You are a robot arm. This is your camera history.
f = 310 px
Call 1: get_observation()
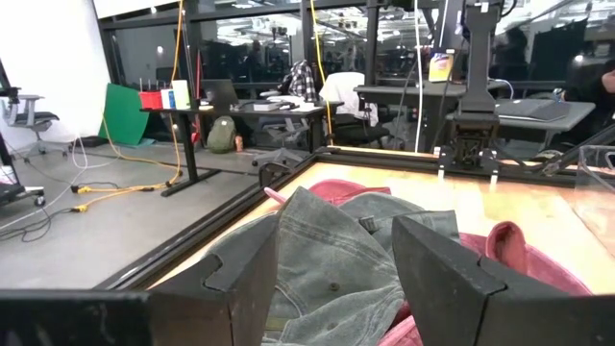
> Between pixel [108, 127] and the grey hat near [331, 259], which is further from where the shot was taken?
Pixel [108, 127].
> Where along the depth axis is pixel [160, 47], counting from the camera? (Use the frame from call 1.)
3.35 m.
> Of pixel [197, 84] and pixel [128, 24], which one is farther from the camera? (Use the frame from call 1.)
Pixel [128, 24].
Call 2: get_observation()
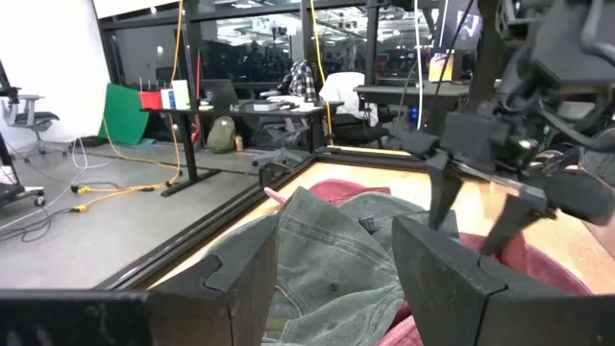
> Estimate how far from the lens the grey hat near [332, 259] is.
0.30 m.
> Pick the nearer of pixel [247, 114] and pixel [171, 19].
Pixel [247, 114].
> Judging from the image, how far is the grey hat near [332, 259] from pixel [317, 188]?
0.26 m.
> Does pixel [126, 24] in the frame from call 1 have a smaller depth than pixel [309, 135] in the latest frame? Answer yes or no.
No.
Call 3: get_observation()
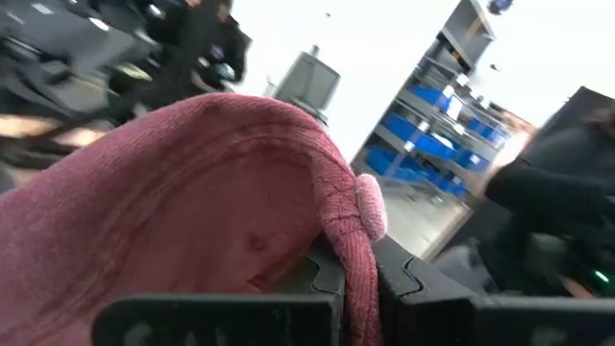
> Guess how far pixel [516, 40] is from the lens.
3.60 m.
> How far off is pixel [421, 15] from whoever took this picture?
2.93 m.
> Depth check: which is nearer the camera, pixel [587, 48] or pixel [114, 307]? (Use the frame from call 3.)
Pixel [114, 307].
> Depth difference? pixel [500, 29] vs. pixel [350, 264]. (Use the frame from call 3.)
3.57 m.
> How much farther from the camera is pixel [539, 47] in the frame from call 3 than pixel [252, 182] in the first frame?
0.96 m.
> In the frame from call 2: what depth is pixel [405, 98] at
1.18 m.
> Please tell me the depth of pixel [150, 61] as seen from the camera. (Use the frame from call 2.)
3.43 m.
